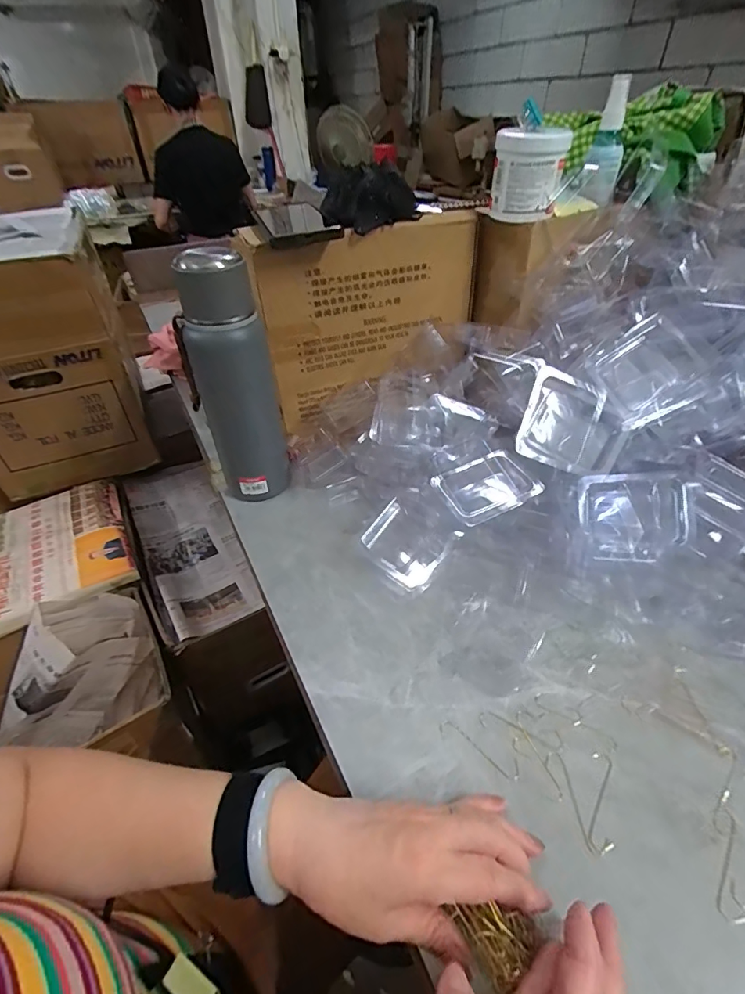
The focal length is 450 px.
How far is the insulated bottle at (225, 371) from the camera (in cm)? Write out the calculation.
Edge pixels: (199, 243), (262, 501)
True span ≈ 29.9 cm
Span in the image = √((262 − 199)² + (501 − 243)²) = 266 px
Distance = focal length × true span / span in the image = 450 × 29.9 / 266 = 50.6 cm
